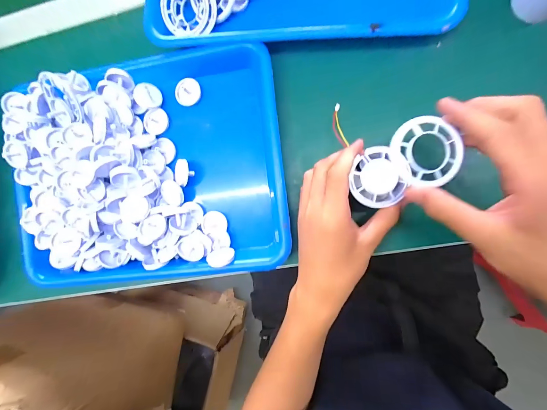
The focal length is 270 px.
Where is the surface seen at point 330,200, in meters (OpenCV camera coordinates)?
(0.052, -0.004, 0.241)

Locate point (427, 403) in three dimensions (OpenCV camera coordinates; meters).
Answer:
(0.165, 0.212, 0.284)

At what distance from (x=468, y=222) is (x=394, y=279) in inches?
10.43

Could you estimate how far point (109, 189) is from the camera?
30.9 cm

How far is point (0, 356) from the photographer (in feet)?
1.357

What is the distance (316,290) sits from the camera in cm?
25.1

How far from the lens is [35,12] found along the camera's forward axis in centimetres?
42.6

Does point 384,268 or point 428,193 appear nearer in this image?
point 428,193

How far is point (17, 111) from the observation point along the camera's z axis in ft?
1.075

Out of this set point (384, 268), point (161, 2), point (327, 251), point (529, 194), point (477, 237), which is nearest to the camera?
point (529, 194)

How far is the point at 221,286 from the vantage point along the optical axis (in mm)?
1063

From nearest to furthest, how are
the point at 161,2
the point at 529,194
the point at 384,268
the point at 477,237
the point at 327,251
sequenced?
the point at 529,194, the point at 477,237, the point at 327,251, the point at 161,2, the point at 384,268

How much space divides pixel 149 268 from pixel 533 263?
34.8 cm

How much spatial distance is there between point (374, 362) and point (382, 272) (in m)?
0.139

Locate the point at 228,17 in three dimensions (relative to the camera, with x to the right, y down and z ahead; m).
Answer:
(-0.052, -0.216, 0.307)

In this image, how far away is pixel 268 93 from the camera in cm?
28.8

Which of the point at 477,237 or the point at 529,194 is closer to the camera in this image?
the point at 529,194

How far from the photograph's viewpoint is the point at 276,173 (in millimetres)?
287

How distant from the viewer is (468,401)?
0.281 meters

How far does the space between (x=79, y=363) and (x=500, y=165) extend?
683 mm

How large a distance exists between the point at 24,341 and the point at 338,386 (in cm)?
50.6

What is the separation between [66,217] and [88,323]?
331 millimetres

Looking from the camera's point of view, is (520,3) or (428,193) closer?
(428,193)
